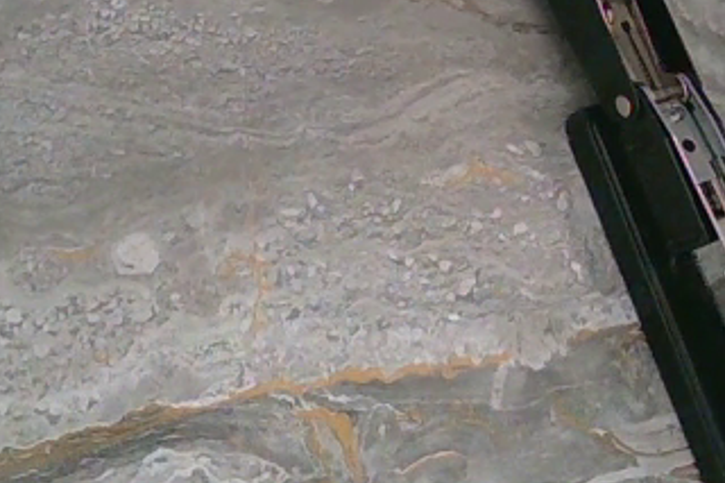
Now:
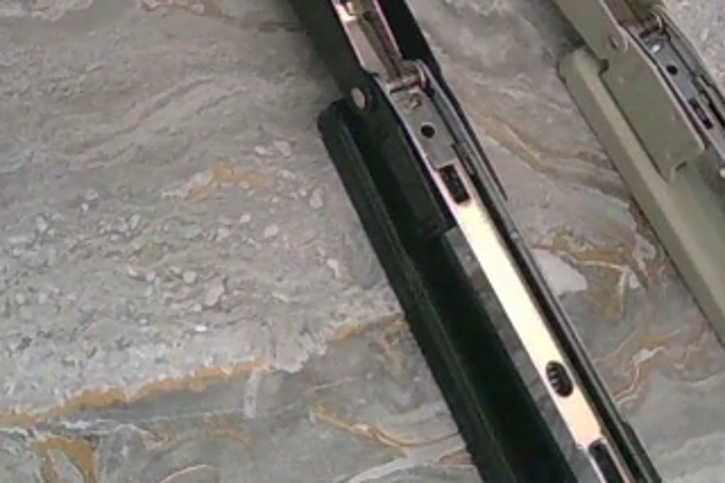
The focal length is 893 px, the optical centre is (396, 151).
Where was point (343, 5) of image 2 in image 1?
[605, 12]
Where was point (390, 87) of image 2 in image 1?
[655, 97]
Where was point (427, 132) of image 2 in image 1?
[688, 146]
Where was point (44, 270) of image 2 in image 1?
[312, 245]
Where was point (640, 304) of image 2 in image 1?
out of view
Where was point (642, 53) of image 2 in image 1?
out of view
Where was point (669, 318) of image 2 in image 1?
out of view
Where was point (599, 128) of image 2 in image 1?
out of view
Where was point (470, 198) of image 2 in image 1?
out of view
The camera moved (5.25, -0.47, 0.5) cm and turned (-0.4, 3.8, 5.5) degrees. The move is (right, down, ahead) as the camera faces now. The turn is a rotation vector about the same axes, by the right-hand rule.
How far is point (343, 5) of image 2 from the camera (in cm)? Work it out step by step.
In image 1: (605, 12)
Lens distortion: small
Corrected for the turn = (605, 12) rotated by (0.4, -3.8, -5.5) degrees = (529, -9)
Parallax in x = 529 − 343 = 186 px
Pixels from centre = 529 − 396 = 133 px
Depth = (focal length × move right − pixels from centre × move ahead) ÷ parallax = (893 × 5.25 − 133 × 0.5) ÷ 186 = (4688.25 − 66.5) ÷ 186 = 4621.75 ÷ 186 = 24.8 cm
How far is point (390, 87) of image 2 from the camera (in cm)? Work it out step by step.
In image 1: (655, 97)
Lens distortion: small
Corrected for the turn = (655, 97) rotated by (0.4, -3.8, -5.5) degrees = (586, 70)
Parallax in x = 586 − 390 = 196 px
Pixels from centre = 586 − 396 = 190 px
Depth = (focal length × move right − pixels from centre × move ahead) ÷ parallax = (893 × 5.25 − 190 × 0.5) ÷ 196 = (4688.25 − 95) ÷ 196 = 4593.25 ÷ 196 = 23.4 cm
